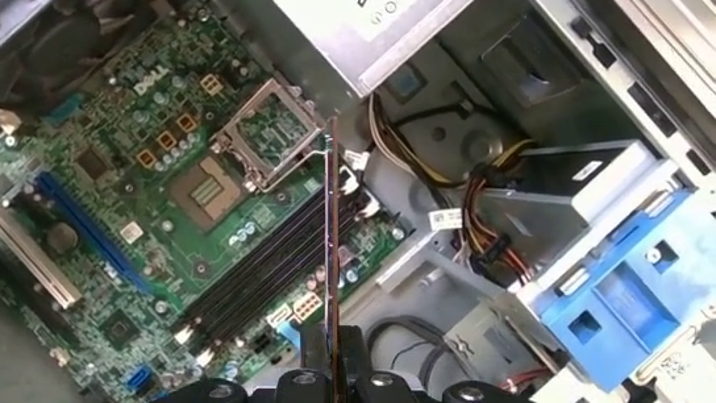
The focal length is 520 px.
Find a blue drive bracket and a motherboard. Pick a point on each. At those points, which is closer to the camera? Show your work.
Blue drive bracket: pixel (650, 281), depth: about 21.1 cm
Motherboard: pixel (144, 221), depth: about 36.2 cm
Compare the depths: 21.1 < 36.2
Closer: blue drive bracket
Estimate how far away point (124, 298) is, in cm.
36.3
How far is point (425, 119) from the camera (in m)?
0.37
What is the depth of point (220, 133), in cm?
35.5
